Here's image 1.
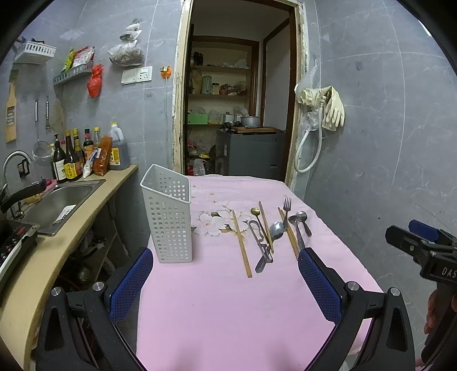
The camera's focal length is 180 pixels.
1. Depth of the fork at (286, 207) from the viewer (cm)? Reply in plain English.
The scene depth at the fork at (286, 207) is 55.0 centimetres.
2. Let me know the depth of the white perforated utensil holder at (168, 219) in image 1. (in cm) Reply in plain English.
The camera sees the white perforated utensil holder at (168, 219) in image 1 at a depth of 27.6 centimetres.
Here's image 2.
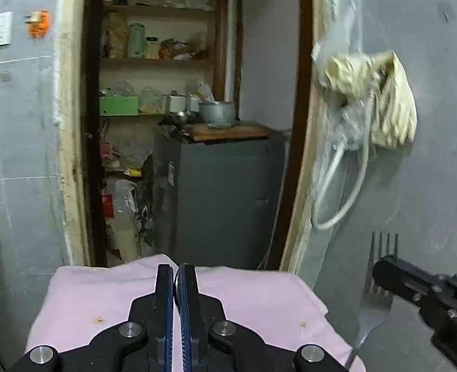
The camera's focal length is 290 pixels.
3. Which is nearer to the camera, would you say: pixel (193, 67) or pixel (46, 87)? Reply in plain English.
Out of pixel (193, 67) and pixel (46, 87), closest to the camera is pixel (46, 87).
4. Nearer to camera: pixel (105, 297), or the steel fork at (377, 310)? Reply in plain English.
Depth-wise, of pixel (105, 297) and the steel fork at (377, 310), the nearer is the steel fork at (377, 310).
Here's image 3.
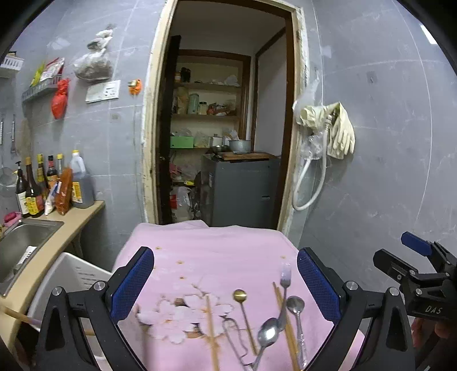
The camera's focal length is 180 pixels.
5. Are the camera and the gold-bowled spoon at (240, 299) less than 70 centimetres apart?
Yes
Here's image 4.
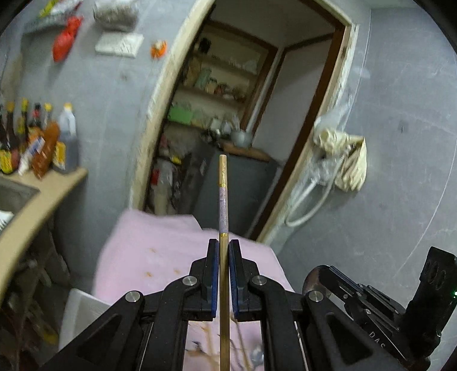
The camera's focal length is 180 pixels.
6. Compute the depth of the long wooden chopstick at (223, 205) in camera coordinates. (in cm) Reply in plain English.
The scene depth at the long wooden chopstick at (223, 205) is 14.3 centimetres.
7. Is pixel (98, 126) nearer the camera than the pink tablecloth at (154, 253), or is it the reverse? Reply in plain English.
From the camera's viewpoint, the closer of pixel (98, 126) and the pink tablecloth at (154, 253) is the pink tablecloth at (154, 253).
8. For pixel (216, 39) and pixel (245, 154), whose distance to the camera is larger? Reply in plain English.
Measured from the camera, the farther of pixel (216, 39) and pixel (245, 154) is pixel (216, 39).
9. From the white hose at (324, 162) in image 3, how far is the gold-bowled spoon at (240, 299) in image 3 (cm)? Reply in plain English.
Measured in 3D, the distance from the white hose at (324, 162) in image 3 to the gold-bowled spoon at (240, 299) in image 3 is 67.0 centimetres.
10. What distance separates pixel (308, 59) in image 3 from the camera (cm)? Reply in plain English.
By my estimate, pixel (308, 59) in image 3 is 63.3 centimetres from the camera.
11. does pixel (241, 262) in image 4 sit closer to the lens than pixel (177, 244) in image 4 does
Yes
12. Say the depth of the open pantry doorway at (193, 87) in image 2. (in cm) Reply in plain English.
The camera sees the open pantry doorway at (193, 87) in image 2 at a depth of 197.1 centimetres.
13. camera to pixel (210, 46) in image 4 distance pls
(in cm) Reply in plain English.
The depth of pixel (210, 46) in image 4 is 157.1 centimetres.
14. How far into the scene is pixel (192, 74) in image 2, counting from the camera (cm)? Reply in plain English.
Pixel (192, 74) in image 2 lies at roughly 194.7 centimetres from the camera.
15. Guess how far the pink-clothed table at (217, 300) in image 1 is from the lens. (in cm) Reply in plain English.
The distance from the camera to the pink-clothed table at (217, 300) in image 1 is 25.7 centimetres.
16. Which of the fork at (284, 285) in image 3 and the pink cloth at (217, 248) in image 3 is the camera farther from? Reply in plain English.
Of the fork at (284, 285) in image 3 and the pink cloth at (217, 248) in image 3, the more distant from the viewpoint is the pink cloth.
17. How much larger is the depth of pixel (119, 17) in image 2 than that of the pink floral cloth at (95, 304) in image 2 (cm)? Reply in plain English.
The range offset of pixel (119, 17) in image 2 beyond the pink floral cloth at (95, 304) in image 2 is 119.4 centimetres.
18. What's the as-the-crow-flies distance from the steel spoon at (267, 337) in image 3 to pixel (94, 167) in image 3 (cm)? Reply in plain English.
The distance from the steel spoon at (267, 337) in image 3 to pixel (94, 167) in image 3 is 86.1 centimetres.
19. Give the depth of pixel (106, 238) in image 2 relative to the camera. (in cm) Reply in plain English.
Measured from the camera, pixel (106, 238) in image 2 is 156.5 centimetres away.
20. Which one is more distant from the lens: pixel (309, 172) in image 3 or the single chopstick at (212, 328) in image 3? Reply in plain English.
Between pixel (309, 172) in image 3 and the single chopstick at (212, 328) in image 3, the more distant from the lens is pixel (309, 172) in image 3.
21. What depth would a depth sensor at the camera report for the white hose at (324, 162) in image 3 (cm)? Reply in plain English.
Seen from the camera, the white hose at (324, 162) in image 3 lies at a depth of 68.9 centimetres.
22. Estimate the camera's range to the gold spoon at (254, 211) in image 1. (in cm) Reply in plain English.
The estimated depth of the gold spoon at (254, 211) in image 1 from the camera is 50.4 centimetres.
